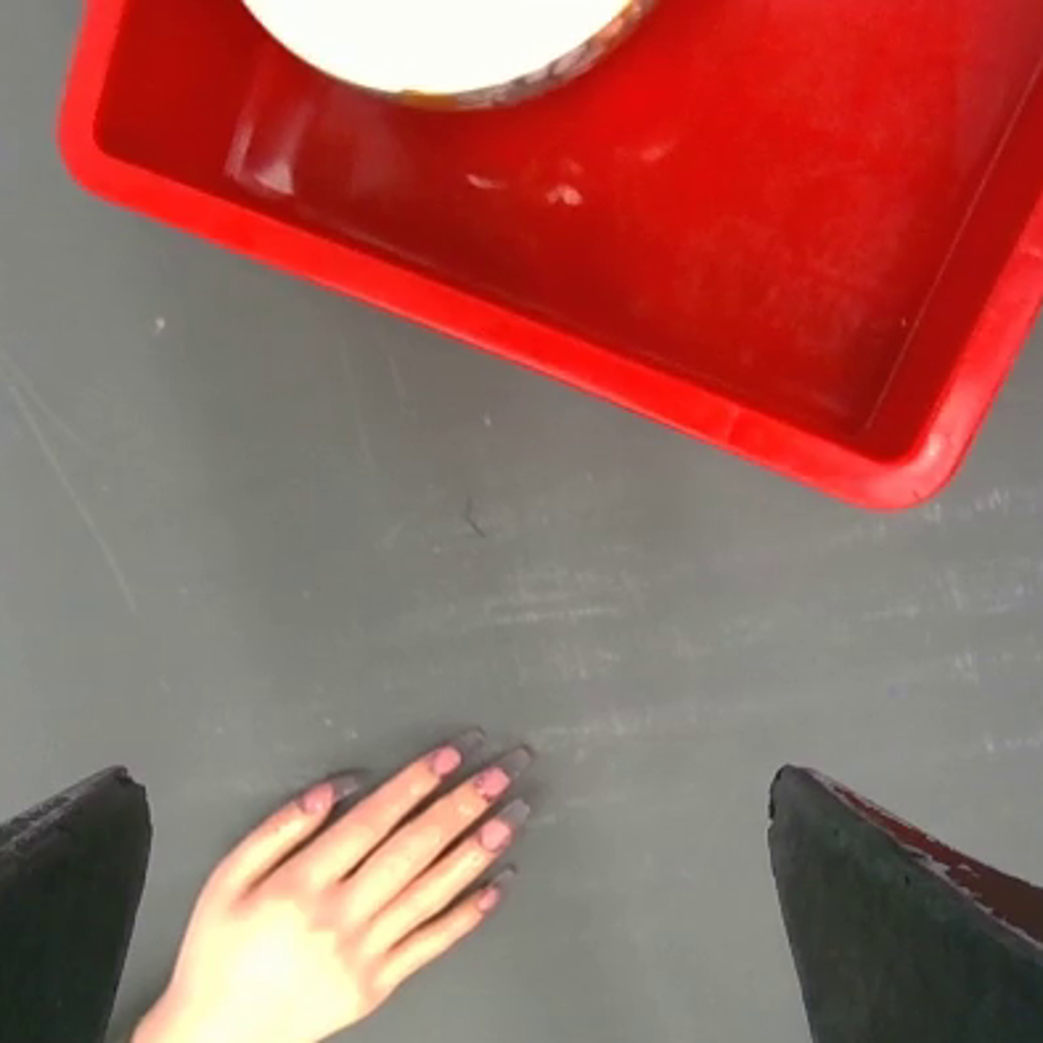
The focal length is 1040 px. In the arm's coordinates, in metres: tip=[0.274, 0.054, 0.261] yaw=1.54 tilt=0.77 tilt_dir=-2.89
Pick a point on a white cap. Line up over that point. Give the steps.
White cap: at (393, 46)
Where the gripper would land: (638, 606)
Gap right in the picture ≈ -0.068 m
Gap up in the picture ≈ 0.170 m
Picture right, in the arm's axes = (cos(yaw), sin(yaw)) = (cos(1.54), sin(1.54)) = (0.031, 1.000)
Picture up, in the arm's axes = (-sin(yaw), cos(yaw)) = (-1.000, 0.031)
Move = gap right * picture right + gap up * picture up = -0.068 * (0.031, 1.000) + 0.170 * (-1.000, 0.031) = (-0.172, -0.063) m
New position = tip + move = (0.274, 0.054) + (-0.172, -0.063) = (0.102, -0.009) m
Distance to move = sqrt((-0.172)^2 + (-0.063)^2) = 0.183 m
Lined up already (within 0.02 m)? 0.183 >= 0.02, so no
